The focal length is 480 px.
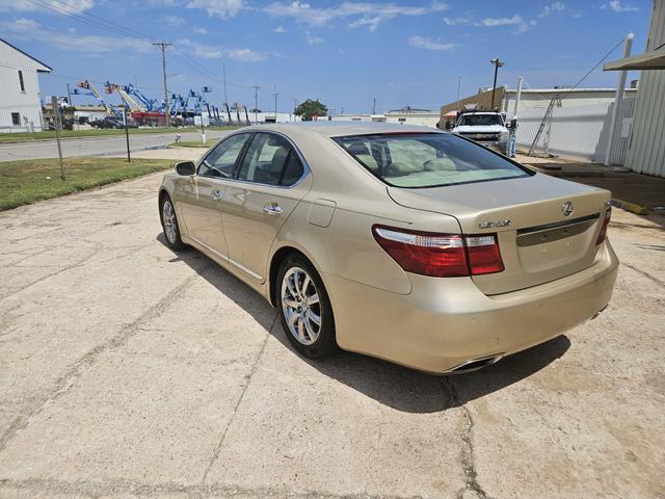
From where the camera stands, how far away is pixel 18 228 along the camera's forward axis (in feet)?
24.0

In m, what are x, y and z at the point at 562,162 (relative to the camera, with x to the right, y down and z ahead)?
(9.24, -3.48, 19.17)

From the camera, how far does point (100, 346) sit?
3525mm

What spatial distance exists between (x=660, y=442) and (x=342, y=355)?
73.7 inches

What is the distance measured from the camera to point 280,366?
323 centimetres

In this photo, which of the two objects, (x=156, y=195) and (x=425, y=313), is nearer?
(x=425, y=313)

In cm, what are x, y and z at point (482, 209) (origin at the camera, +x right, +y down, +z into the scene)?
(75, -20, 238)

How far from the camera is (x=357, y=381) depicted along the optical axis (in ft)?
10.0

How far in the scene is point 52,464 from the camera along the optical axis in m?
2.34

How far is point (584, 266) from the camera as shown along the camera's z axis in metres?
2.85

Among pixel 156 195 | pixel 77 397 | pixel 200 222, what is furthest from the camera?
pixel 156 195

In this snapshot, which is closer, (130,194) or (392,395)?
(392,395)

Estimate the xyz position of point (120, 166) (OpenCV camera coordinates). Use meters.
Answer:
(-7.13, -2.77, 16.03)

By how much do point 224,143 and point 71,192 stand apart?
7921 millimetres

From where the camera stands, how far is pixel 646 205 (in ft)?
29.9

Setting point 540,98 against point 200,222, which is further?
point 540,98

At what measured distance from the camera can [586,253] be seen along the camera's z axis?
2850mm

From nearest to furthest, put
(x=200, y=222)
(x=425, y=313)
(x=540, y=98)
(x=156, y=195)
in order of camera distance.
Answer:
(x=425, y=313) → (x=200, y=222) → (x=156, y=195) → (x=540, y=98)

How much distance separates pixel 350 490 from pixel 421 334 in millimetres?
798

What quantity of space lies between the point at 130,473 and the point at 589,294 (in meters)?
2.67

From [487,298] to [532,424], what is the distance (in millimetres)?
806

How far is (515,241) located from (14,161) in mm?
20228

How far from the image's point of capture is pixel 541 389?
2.94m
